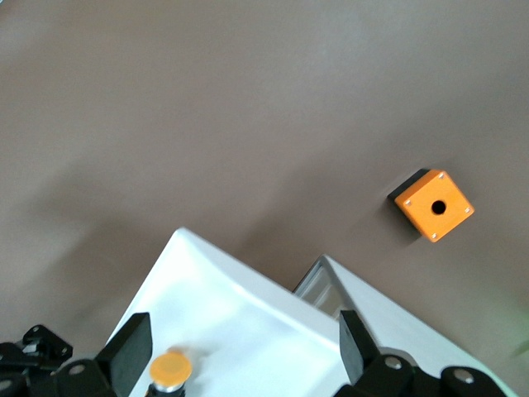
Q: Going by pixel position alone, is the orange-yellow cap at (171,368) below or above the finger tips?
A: The orange-yellow cap at (171,368) appears below the finger tips in the photo.
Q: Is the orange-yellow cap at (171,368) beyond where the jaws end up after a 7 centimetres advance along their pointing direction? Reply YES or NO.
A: YES
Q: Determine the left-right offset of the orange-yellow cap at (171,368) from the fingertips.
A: Just about 7.7 centimetres left.
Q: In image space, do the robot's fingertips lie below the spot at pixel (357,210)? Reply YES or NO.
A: YES.
